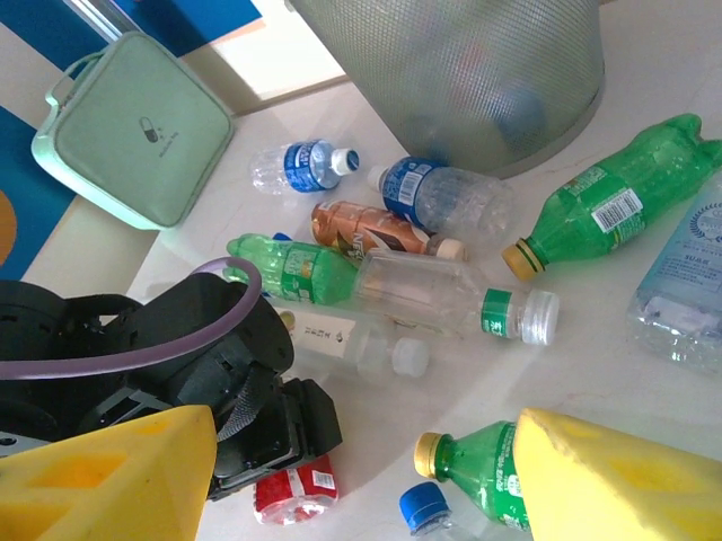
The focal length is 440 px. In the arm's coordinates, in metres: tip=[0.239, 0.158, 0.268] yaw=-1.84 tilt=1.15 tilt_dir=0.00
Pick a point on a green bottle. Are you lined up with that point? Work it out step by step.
Green bottle: at (480, 468)
Going straight down, the gripper lands at: (571, 527)
Offset right in the picture ≈ -0.037 m
Offset up in the picture ≈ 0.029 m
Picture right, in the arm's axes = (cos(yaw), sin(yaw)) = (cos(-1.84), sin(-1.84)) = (-0.266, -0.964)
Picture up, in the arm's axes = (-sin(yaw), cos(yaw)) = (0.964, -0.266)
Move = offset right * picture right + offset up * picture up = -0.037 * (-0.266, -0.964) + 0.029 * (0.964, -0.266) = (0.038, 0.028) m
New position = tip + move = (0.239, 0.158) + (0.038, 0.028) = (0.277, 0.186) m
Distance to move = sqrt(0.038^2 + 0.028^2) = 0.047 m
Lined up (within 0.02 m)? 0.047 >= 0.02, so no
